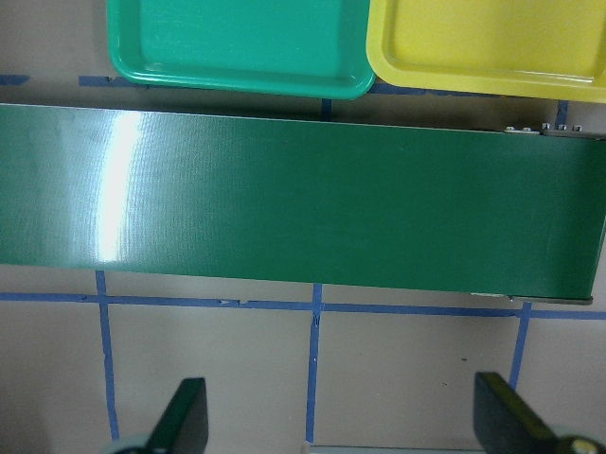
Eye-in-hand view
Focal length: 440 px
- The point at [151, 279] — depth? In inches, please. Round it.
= 20
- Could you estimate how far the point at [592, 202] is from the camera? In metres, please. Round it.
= 0.39
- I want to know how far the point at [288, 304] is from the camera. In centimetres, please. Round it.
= 50
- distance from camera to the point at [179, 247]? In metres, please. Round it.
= 0.41
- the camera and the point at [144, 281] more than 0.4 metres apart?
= Yes.
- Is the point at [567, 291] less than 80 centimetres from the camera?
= Yes.
